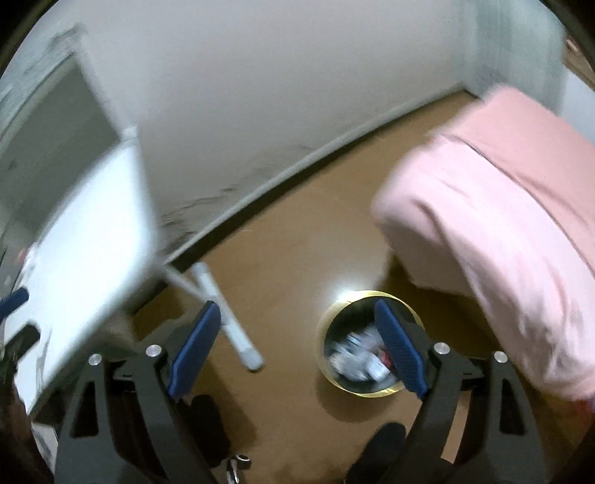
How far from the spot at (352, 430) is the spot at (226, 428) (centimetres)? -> Looks like 41.1 centimetres.
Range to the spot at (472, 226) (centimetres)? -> Roughly 31.6 centimetres from the viewpoint.
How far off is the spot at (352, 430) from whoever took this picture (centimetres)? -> About 50.5 centimetres from the camera.
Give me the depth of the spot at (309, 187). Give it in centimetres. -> Approximately 106.0 centimetres.
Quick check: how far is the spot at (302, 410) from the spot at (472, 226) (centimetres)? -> Estimated: 66.2 centimetres.
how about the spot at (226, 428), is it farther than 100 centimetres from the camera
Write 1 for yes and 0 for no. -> 0
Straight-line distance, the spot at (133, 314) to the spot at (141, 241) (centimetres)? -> Estimated: 99.5 centimetres.
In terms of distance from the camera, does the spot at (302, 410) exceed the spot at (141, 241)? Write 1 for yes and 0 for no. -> 1
